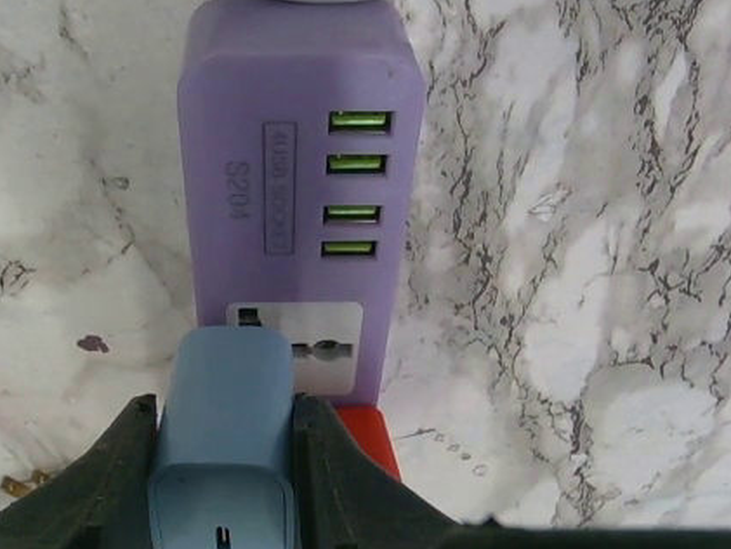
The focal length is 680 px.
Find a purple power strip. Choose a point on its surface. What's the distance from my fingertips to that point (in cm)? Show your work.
Where the fingertips would meet: at (239, 410), depth ≈ 14.9 cm
Purple power strip: at (282, 80), depth ≈ 12.9 cm
Forward = object depth - fingertip depth = 12.9 - 14.9 = -2.0 cm
Right of the fingertips ≈ 0.9 cm
Down from the fingertips ≈ -6.5 cm
Distance = sqrt(forward^2 + right^2 + down^2) = sqrt((-2.0)^2 + 0.9^2 + (-6.5)^2) = 6.9 cm
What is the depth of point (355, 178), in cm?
14.4
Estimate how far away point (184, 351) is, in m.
0.14
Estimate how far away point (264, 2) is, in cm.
14.6
